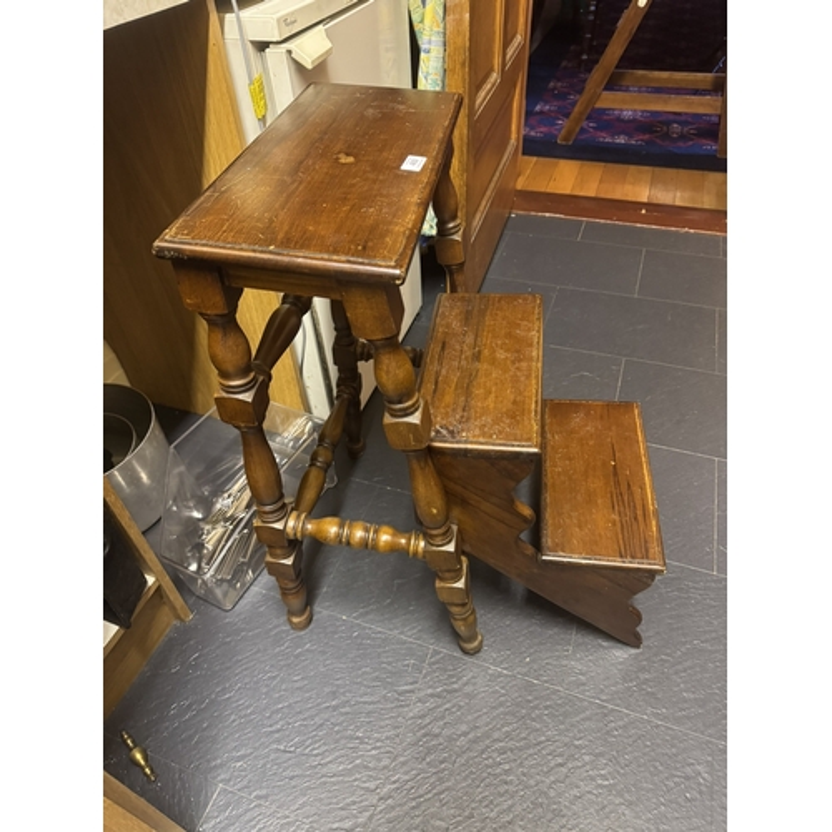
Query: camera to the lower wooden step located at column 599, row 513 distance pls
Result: 126.9 cm
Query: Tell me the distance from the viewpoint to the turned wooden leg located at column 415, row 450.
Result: 105.8 cm
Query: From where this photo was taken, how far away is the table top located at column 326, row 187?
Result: 99.9 cm
